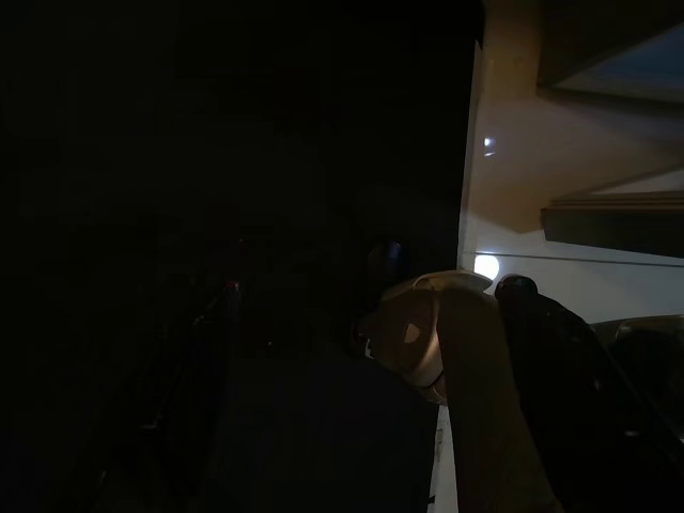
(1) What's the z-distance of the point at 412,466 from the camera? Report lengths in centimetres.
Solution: 69.5
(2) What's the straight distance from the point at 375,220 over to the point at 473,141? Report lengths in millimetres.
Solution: 198
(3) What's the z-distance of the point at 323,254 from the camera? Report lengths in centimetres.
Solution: 64.4
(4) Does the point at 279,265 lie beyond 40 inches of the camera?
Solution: no
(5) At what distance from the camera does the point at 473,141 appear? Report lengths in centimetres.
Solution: 66.8
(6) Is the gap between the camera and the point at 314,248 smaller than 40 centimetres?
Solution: no
